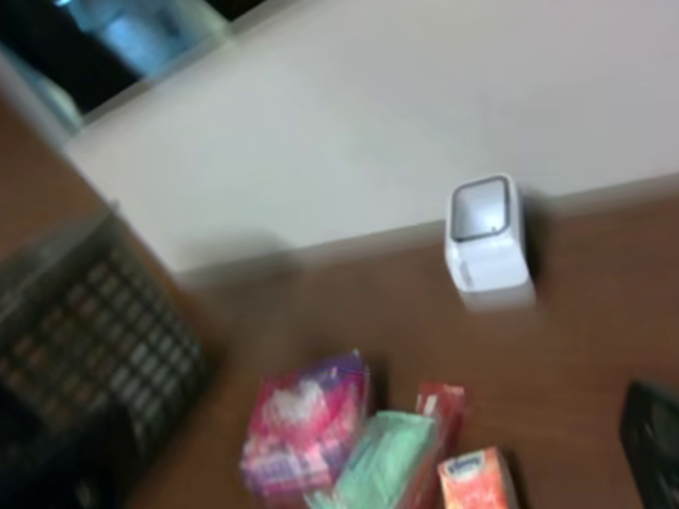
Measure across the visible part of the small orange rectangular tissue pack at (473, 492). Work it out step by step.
True span ~ 5.2 cm
Edge pixels: (445, 499), (510, 484)
Apparent span = sqrt((510 - 445)**2 + (499 - 484)**2) = 67 px
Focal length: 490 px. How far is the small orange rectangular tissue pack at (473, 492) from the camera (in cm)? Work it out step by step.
Depth = focal length * true span / apparent span = 490 * 5.2 / 67 = 38.0 cm
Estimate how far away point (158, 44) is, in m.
0.758
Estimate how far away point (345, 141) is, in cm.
70.4
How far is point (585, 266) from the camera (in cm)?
52.3
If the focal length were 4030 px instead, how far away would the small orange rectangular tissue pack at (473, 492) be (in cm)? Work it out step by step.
Depth = focal length * true span / apparent span = 4030 * 5.2 / 67 = 312.8 cm
